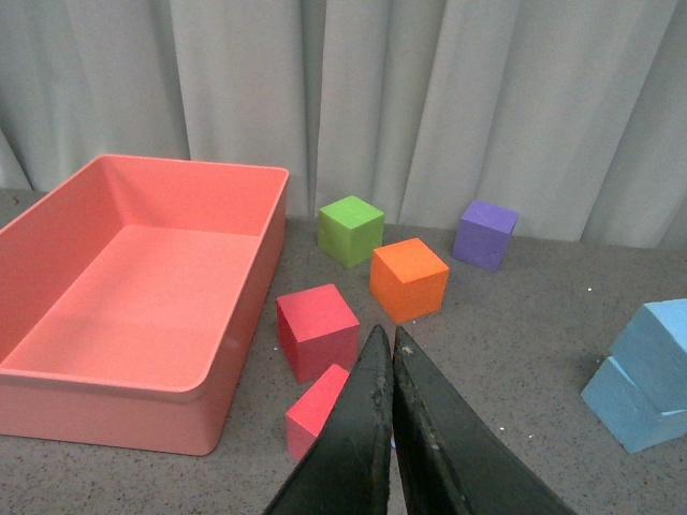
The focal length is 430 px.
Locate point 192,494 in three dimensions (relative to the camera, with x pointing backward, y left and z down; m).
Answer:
(-0.314, 0.111, 0.170)

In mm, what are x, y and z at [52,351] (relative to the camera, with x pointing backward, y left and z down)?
(-410, 281, 85)

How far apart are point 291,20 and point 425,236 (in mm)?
321

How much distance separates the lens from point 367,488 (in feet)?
0.19

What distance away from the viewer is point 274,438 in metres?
0.35

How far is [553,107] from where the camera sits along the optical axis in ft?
1.69

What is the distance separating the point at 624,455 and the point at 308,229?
1.430 ft

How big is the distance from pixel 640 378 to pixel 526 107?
1.113 ft

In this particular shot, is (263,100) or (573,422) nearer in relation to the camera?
(573,422)

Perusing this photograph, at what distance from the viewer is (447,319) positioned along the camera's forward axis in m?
0.48

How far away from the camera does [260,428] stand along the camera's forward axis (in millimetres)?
359

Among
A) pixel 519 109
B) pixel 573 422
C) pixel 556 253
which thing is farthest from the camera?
pixel 556 253

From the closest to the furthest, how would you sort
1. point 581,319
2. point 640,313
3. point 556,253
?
point 640,313
point 581,319
point 556,253

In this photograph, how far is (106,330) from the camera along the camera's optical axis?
43.5 centimetres

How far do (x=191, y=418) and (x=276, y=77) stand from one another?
0.40 meters

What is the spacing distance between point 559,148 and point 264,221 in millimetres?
389

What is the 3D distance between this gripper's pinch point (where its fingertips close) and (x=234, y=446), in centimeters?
29.2

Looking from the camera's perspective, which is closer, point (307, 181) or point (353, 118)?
point (353, 118)

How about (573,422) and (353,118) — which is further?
(353,118)

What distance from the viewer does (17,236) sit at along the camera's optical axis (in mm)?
402

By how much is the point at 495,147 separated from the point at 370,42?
21.3 cm

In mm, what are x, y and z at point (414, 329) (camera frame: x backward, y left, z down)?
(-461, -78, 71)

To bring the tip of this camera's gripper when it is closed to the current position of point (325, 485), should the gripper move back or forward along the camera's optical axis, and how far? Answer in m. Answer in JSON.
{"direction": "back", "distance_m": 0.044}

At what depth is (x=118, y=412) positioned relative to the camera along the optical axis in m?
0.29

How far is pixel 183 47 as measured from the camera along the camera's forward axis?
0.52 meters

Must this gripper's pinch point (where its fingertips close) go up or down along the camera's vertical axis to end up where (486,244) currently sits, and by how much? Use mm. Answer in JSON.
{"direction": "up", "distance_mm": 43}

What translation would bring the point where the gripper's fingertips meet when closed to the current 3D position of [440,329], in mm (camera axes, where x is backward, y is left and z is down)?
(-362, -96, 53)
